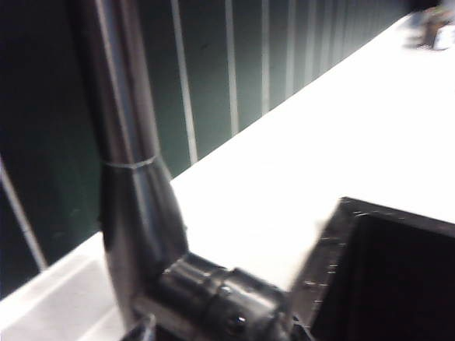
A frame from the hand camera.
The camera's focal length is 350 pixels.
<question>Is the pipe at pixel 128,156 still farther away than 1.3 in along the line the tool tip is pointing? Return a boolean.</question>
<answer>true</answer>
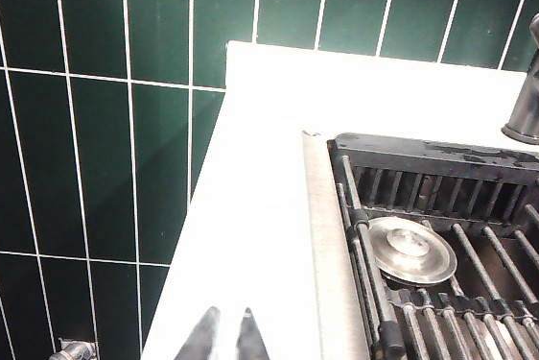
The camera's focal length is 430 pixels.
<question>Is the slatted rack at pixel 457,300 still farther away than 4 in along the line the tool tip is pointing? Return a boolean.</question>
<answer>true</answer>
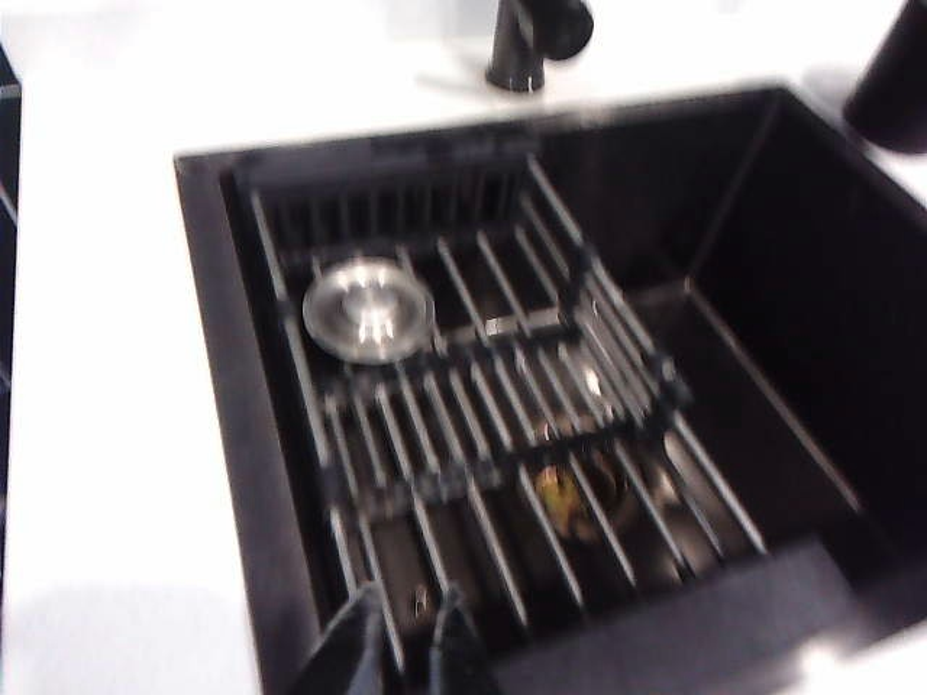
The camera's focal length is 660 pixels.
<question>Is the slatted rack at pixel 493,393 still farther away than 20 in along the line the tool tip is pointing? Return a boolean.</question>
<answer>false</answer>
